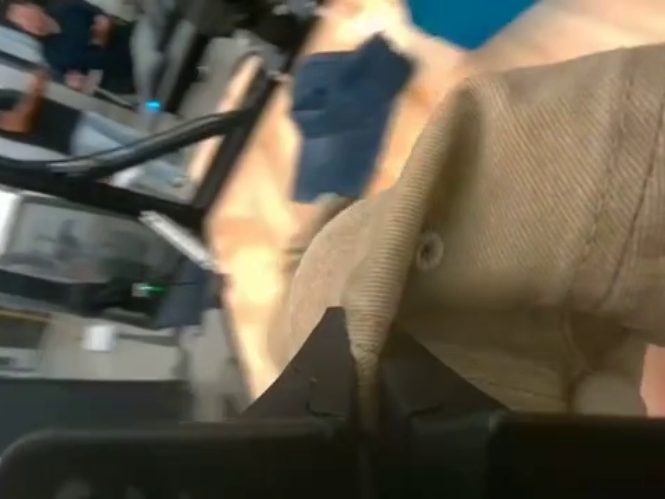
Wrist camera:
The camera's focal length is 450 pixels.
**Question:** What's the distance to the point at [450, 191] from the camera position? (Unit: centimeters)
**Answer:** Looks like 10.8 cm.

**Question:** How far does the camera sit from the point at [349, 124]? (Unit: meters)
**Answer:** It's 0.474 m away.

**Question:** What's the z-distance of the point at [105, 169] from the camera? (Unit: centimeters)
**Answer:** It's about 70.5 cm away.

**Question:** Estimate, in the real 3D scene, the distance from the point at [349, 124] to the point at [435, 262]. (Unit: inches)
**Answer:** approx 15.4 in

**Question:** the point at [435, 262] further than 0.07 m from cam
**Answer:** Yes.

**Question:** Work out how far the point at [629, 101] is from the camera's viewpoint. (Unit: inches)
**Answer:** Somewhere near 4.0 in.

